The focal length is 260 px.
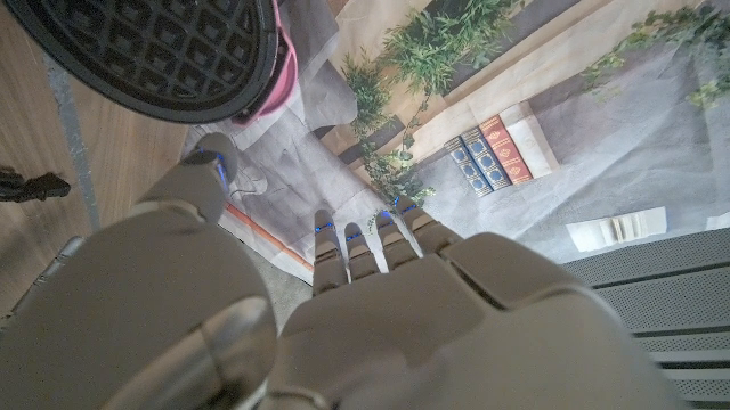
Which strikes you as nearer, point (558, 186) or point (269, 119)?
point (558, 186)

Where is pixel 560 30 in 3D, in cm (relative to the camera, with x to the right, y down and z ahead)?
(25.2, -20.8, 31.9)

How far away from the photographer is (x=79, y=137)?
1.021 feet

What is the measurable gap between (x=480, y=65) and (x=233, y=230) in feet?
2.84

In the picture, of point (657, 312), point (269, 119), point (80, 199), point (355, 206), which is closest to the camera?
point (80, 199)

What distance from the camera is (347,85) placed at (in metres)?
0.43

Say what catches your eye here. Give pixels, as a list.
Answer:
- press [160,51]

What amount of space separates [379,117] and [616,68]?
318 millimetres

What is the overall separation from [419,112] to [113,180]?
1.794 ft

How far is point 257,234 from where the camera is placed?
34.97 inches

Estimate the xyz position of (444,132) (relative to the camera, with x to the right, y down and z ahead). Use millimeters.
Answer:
(150, -127, 451)

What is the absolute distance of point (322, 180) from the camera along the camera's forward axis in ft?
2.12

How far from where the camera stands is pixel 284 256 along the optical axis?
944 mm

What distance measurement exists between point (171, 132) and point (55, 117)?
29.4 centimetres

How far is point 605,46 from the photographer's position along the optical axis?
315 millimetres

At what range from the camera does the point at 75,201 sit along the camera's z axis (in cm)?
39.1

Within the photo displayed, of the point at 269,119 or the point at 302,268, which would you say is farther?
the point at 302,268

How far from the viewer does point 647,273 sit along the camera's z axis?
3.203 ft
